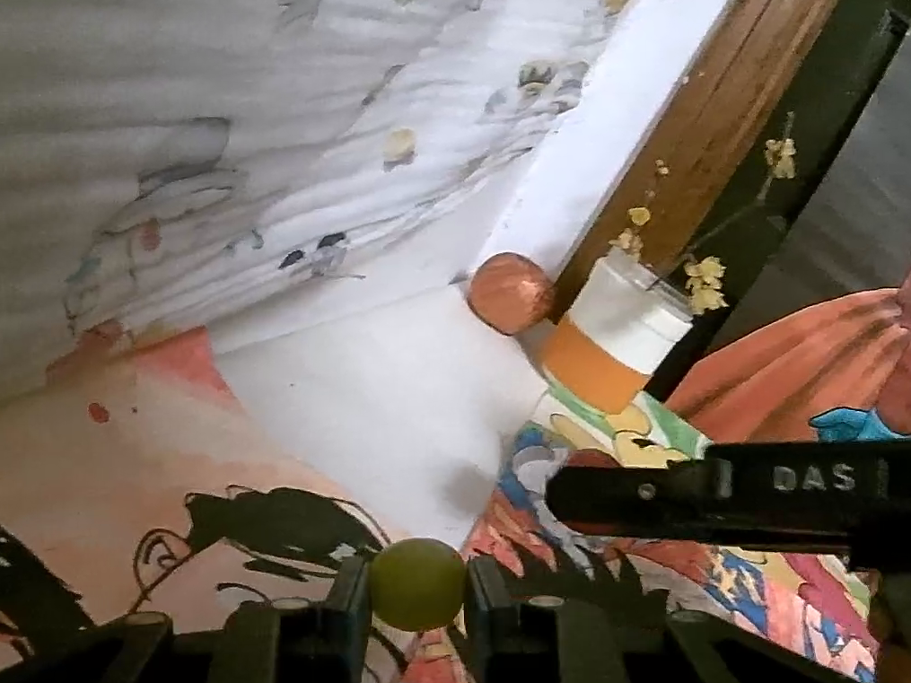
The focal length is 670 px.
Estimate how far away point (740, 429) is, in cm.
73.9
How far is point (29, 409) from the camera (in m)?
0.165
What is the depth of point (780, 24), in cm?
42.7
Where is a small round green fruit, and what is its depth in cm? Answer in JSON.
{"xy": [416, 584], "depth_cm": 14.8}
